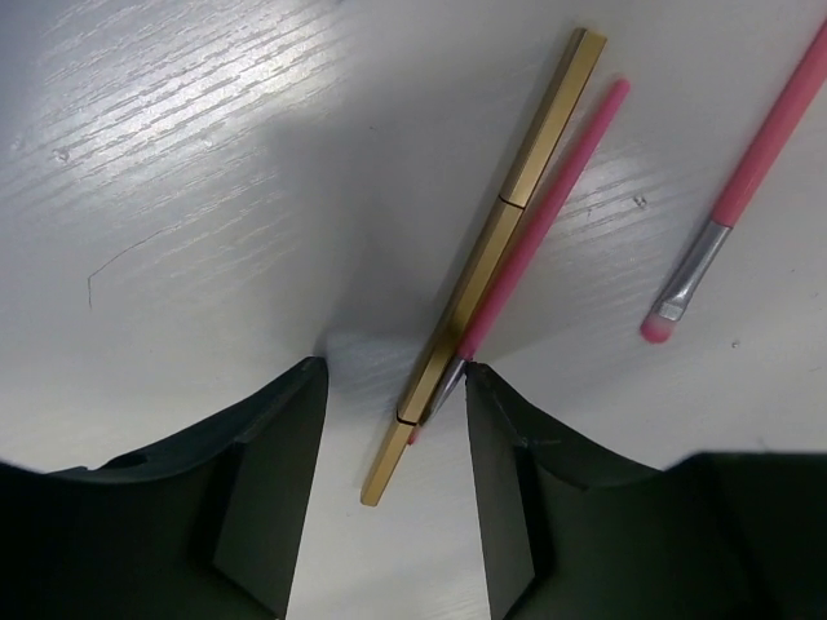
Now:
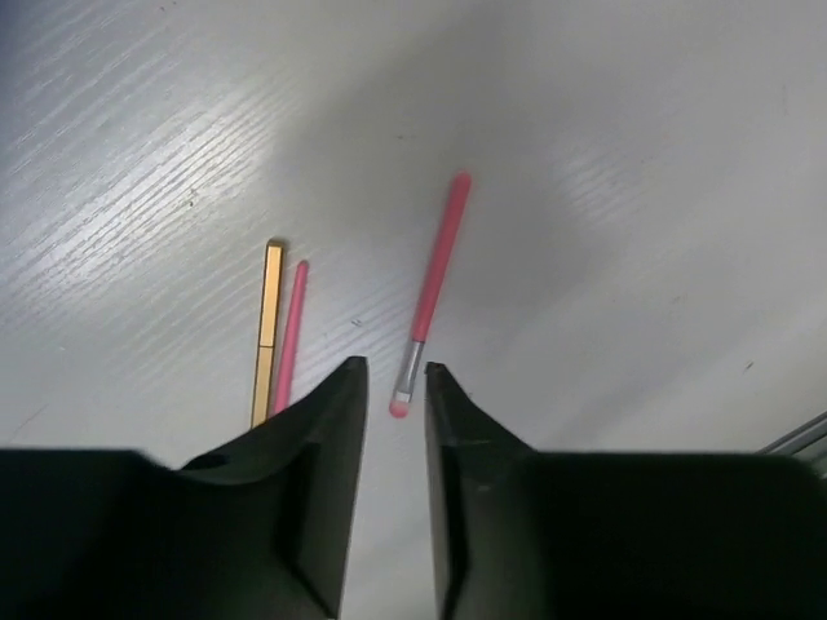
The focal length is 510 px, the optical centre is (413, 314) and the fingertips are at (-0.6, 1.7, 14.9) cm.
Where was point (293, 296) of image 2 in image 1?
[588, 132]
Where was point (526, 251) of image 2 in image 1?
out of view
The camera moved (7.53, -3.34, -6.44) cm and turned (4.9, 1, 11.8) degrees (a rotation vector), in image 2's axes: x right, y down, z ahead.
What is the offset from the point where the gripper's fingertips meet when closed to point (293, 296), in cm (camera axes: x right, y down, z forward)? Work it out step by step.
Same point in image 1: (588, 132)
Lens distortion: small
Corrected for the turn = (588, 132) rotated by (-4.9, -1, -11.8) degrees = (538, 151)
Parallax in x = 538 - 293 = 245 px
Pixels from centre = 538 - 413 = 125 px
Depth = (focal length × move right - pixels from centre × move ahead) / parallax = (510 × 7.53 - 125 × (-6.44)) / 245 = (3840.3 - (-805)) / 245 = 4645.3 / 245 = 19.0 cm
Right of the camera = (x - centre x) × depth / focal length = (293 - 413) × 19.0 / 510 = -4.5 cm
Down from the camera = (y - centre y) × depth / focal length = (296 - 314) × 19.0 / 510 = -0.7 cm
Offset = (right, down, depth) - fingertips = (-4.5, -0.7, 19.0) - (-0.6, 1.7, 14.9) = (-3.9, -2.4, 4.1) cm
Between the fingers? no
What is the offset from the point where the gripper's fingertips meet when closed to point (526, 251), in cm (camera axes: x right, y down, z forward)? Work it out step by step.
Same point in image 1: out of view, so can't triangulate
Depth by eye ≈ 20.1 cm
Right of the camera = (x - centre x) × depth / focal length = (526 - 413) × 20.1 / 510 = 4.5 cm
Down from the camera = (y - centre y) × depth / focal length = (251 - 314) × 20.1 / 510 = -2.5 cm
Offset = (right, down, depth) - fingertips = (4.5, -2.5, 20.1) - (-0.6, 1.7, 14.9) = (5.1, -4.2, 5.2) cm
Between the fingers? no
